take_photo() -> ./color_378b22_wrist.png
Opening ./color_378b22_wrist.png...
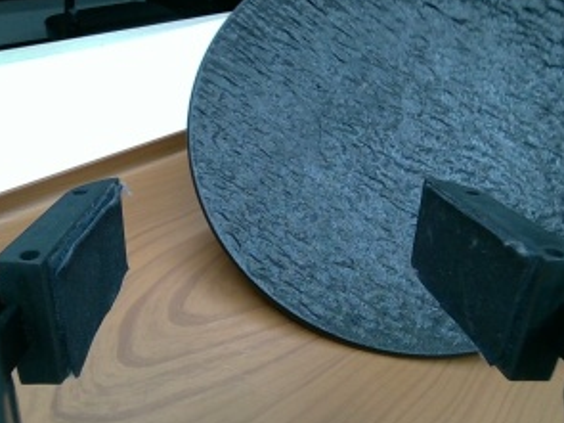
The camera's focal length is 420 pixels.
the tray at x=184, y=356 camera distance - 16.8 centimeters.
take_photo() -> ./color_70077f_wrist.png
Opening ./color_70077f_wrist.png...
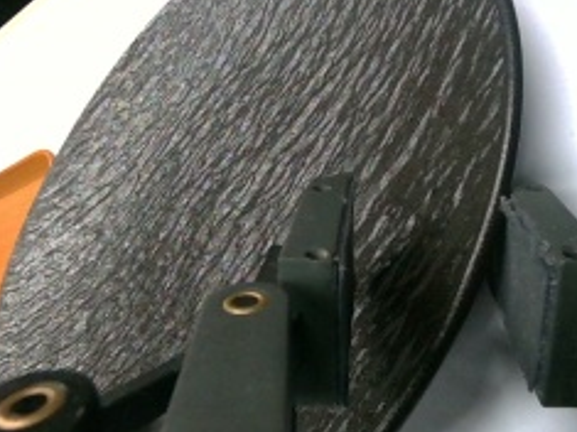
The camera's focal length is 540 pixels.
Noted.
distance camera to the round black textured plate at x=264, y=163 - 16.6 centimeters.
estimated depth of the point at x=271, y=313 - 6.5 centimeters.
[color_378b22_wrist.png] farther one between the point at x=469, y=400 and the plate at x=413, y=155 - The plate at x=413, y=155.
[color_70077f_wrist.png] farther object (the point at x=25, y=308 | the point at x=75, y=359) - The point at x=25, y=308.
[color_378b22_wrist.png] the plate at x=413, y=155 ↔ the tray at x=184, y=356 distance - 14.8 centimeters.
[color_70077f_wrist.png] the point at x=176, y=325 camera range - 15.8 centimeters.
